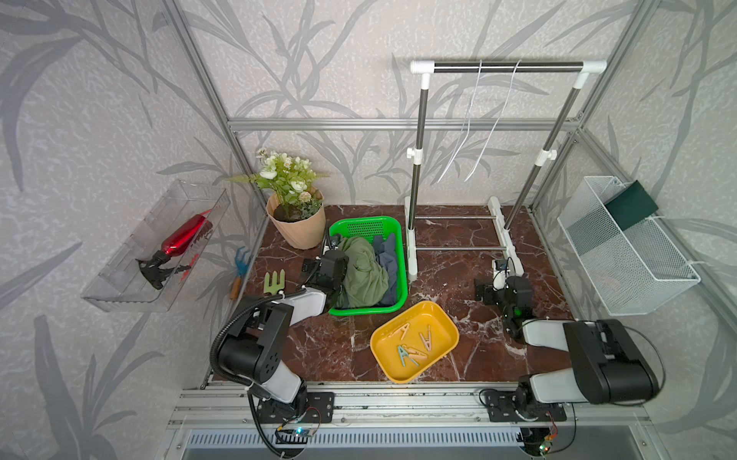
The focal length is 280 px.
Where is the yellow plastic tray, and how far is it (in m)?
(415, 337), 0.864 m
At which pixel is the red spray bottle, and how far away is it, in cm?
(189, 233), 68.6 cm
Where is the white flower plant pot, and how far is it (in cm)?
(294, 197), 96.8 cm
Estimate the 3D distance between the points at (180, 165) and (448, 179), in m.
0.917
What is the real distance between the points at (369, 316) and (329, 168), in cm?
59.6
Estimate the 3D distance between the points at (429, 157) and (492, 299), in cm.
57.0
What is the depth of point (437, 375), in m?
0.806
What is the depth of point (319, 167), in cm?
112.4
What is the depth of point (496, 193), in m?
1.236
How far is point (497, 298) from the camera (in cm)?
81.6
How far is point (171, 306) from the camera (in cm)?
58.9
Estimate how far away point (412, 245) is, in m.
1.052
